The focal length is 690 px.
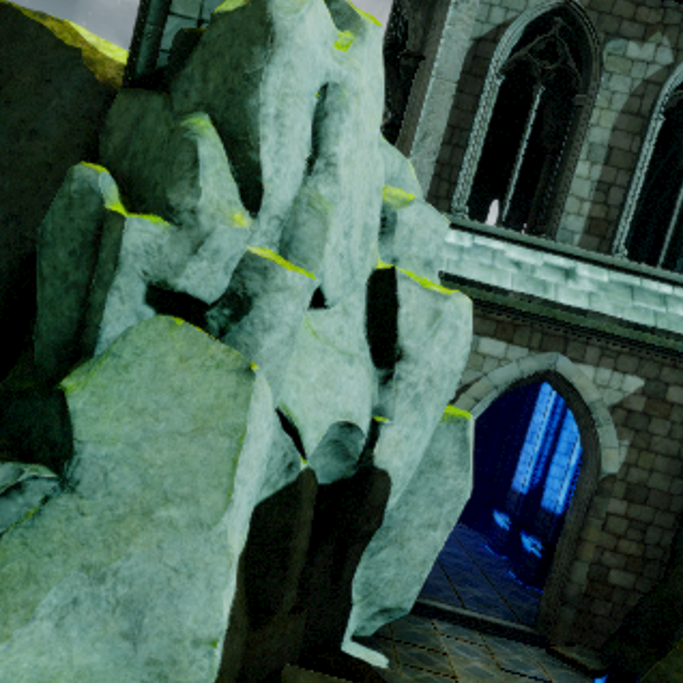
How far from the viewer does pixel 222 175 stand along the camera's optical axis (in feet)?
22.8

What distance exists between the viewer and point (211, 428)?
624 cm

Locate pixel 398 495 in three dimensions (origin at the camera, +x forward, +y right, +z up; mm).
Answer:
(9575, 787, -2202)

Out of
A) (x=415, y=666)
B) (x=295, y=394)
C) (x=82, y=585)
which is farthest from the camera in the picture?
(x=415, y=666)

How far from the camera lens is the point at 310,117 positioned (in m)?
7.75

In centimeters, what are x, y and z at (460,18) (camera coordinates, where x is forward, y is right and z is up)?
(1404, 215, 586)

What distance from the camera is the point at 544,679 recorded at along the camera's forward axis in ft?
36.4

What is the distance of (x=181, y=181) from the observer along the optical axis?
6.81 meters

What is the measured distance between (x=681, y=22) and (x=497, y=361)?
7.22 metres

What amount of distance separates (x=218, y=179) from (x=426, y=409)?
432 cm

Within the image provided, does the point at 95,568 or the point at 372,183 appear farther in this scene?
the point at 372,183

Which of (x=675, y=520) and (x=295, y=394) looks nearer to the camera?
(x=295, y=394)

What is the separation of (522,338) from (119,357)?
8.77 meters

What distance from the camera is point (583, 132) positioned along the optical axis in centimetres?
1416

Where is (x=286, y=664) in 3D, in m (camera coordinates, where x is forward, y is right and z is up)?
(7.37, -0.63, -3.70)

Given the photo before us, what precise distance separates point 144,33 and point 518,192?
1816 centimetres

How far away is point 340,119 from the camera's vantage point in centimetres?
785

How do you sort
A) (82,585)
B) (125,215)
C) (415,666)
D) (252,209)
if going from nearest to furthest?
(82,585)
(125,215)
(252,209)
(415,666)

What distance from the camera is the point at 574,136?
14.2m

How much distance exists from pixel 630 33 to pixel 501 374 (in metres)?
6.90

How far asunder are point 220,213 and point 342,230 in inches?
72.2

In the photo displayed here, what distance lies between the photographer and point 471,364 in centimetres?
1326

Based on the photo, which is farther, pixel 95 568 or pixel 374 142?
pixel 374 142
